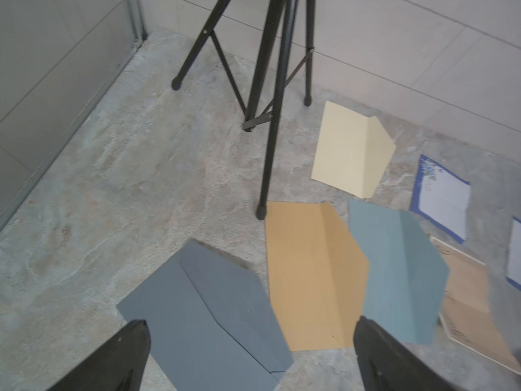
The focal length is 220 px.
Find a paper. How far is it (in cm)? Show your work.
Location: (355, 146)
Opposite edges: (318, 140), (388, 163)
Size in pixels = sqrt((388 - 318)**2 + (163 - 140)**2) = 74 px
True size ~ 16.1 cm
Depth = focal length * true size / size in pixels = 220 * 16.1 / 74 = 47.9 cm
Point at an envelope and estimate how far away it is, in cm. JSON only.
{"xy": [218, 343], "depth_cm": 29.7}
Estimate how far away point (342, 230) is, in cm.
39.0
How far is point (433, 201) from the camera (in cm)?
47.1
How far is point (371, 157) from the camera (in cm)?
48.2
